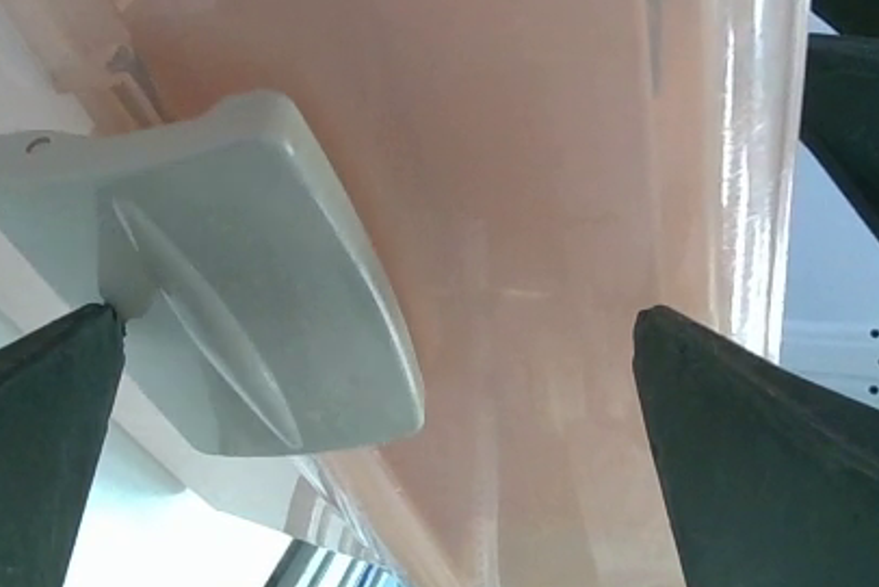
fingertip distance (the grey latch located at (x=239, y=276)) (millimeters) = 29
